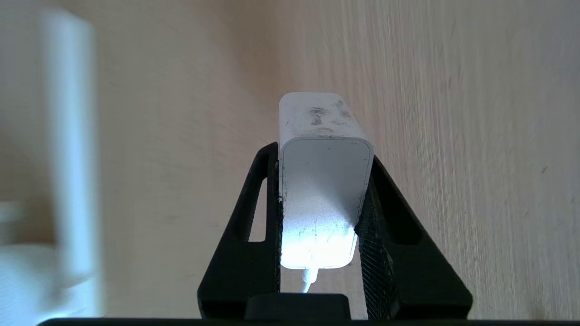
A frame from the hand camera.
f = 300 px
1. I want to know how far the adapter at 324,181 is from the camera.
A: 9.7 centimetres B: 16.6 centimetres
A
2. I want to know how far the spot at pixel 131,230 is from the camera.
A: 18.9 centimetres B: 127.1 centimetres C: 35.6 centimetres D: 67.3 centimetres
A
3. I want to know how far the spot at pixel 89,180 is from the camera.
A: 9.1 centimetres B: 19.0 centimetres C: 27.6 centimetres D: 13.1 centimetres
B
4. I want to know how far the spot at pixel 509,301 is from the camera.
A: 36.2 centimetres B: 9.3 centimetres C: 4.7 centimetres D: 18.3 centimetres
D
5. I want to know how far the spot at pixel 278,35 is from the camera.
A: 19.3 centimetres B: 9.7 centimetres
A
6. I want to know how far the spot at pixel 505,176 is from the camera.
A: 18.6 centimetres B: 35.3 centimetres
A
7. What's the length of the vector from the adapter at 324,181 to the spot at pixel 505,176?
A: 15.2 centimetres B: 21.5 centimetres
A
